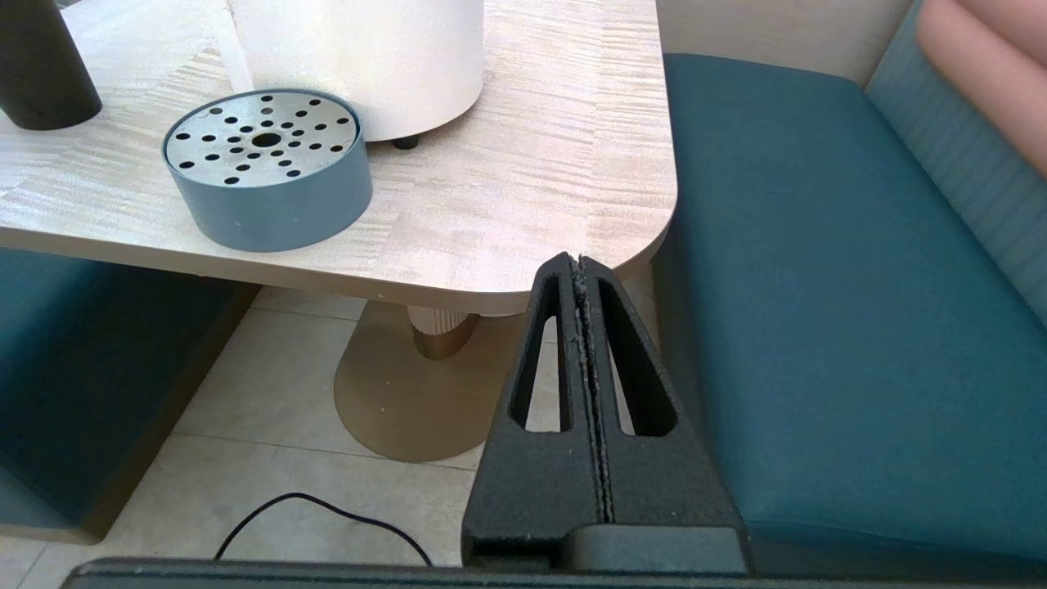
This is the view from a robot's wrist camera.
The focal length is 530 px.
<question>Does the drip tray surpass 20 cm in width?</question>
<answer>No</answer>
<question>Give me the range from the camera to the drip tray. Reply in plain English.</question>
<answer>Roughly 31.9 cm from the viewpoint.</answer>
